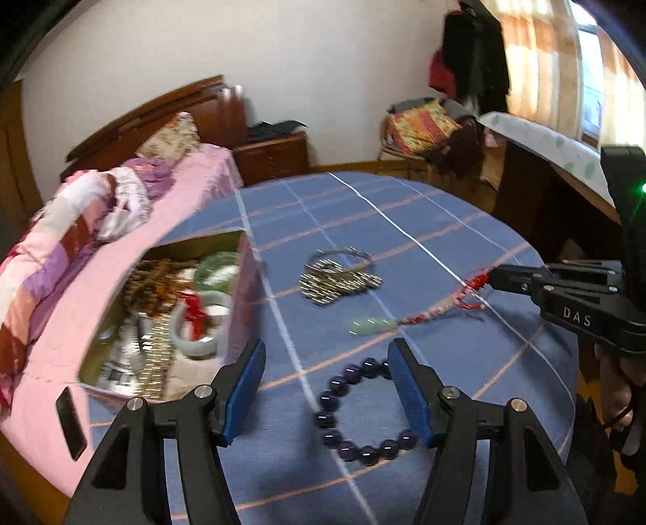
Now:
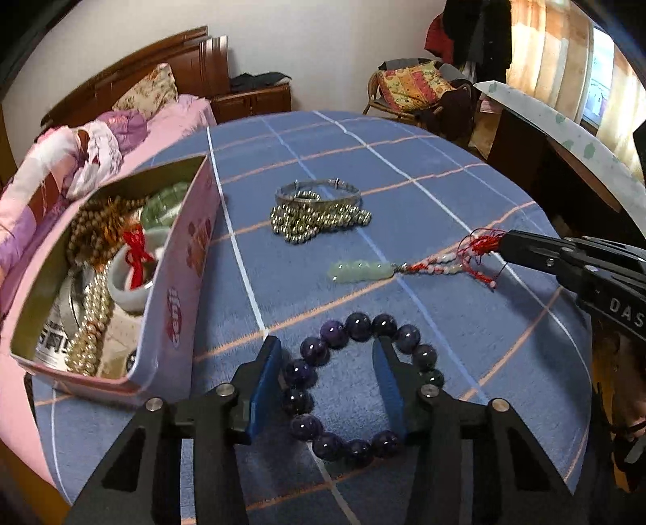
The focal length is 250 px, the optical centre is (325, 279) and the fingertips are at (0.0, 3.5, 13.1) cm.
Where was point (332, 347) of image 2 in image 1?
[351, 383]
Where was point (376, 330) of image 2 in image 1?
[383, 371]
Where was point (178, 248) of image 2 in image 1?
[236, 311]
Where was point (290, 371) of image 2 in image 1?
[320, 399]
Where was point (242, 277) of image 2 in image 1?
[282, 332]
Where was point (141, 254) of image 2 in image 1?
[197, 311]
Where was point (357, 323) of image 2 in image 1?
[369, 365]
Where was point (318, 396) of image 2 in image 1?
[341, 416]
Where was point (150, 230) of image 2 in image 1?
[203, 292]
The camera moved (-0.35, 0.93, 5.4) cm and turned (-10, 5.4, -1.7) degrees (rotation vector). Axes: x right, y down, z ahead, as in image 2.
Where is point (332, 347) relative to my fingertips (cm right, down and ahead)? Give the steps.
In image 1: (351, 383)
Lens distortion: too large to triangulate
Depth ≈ 13.0 cm
Right of the camera ≈ 0.4 cm
Down from the camera ≈ 3.7 cm
From the fingertips = (right, down, depth) - fingertips = (0.4, 3.7, 13.0) - (0.0, 3.5, 13.1) = (0.4, 0.2, -0.1) cm
Between the fingers? yes
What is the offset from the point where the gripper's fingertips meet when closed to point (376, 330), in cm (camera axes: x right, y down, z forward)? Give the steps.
In image 1: (383, 371)
Lens distortion: too large to triangulate
Depth ≈ 13.1 cm
Right of the camera ≈ 2.8 cm
Down from the camera ≈ 2.8 cm
From the fingertips = (right, down, depth) - fingertips = (2.8, 2.8, 13.1) - (0.0, 3.5, 13.1) = (2.8, -0.7, 0.0) cm
Between the fingers? maybe
